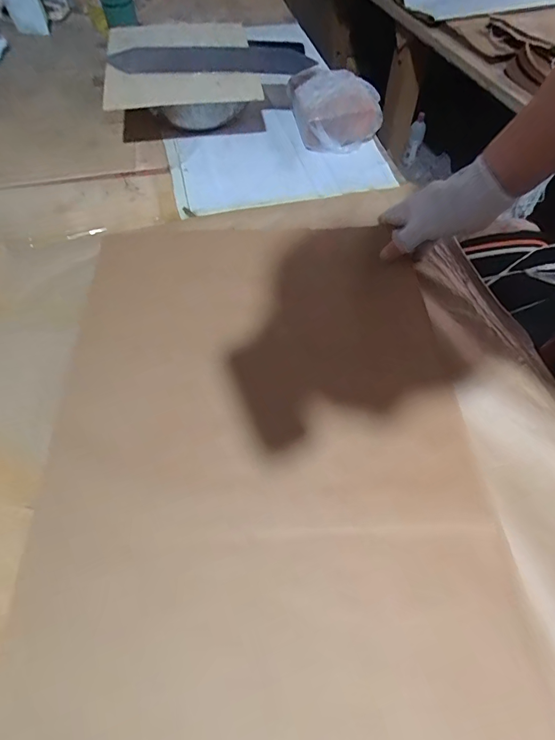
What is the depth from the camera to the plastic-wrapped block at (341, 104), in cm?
67.4
